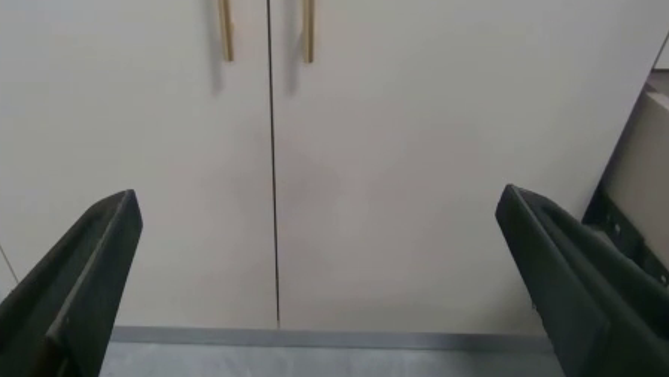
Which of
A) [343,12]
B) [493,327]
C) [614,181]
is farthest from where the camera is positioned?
[493,327]

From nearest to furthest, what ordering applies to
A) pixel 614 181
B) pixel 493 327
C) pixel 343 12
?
pixel 343 12 → pixel 614 181 → pixel 493 327

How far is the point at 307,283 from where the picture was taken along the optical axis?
0.715 meters

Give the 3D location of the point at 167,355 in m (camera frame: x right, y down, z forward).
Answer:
(-0.317, 0.316, 0.860)

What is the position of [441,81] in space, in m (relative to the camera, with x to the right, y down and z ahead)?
(0.112, -0.113, 0.534)

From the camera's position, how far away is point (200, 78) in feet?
1.693

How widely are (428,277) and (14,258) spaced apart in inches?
24.38

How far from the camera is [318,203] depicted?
0.625m

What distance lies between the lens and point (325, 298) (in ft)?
2.419

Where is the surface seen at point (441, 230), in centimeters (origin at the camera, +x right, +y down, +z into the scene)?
(14.2, 5.8, 66.2)

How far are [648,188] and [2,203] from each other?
0.800 metres

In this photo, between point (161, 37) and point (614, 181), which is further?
point (614, 181)

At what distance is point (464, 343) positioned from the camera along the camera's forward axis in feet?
2.939

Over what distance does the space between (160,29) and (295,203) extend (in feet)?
0.860

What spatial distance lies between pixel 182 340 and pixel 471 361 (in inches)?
21.36

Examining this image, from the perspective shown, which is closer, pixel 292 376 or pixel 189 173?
pixel 189 173

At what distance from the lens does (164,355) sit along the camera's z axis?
2.819ft

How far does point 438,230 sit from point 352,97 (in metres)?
0.232

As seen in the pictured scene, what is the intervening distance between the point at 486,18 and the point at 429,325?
1.580ft

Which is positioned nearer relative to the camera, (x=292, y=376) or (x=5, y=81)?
(x=5, y=81)

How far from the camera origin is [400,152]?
23.03 inches

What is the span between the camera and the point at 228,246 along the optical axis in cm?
66.3

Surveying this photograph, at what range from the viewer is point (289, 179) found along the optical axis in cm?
60.1
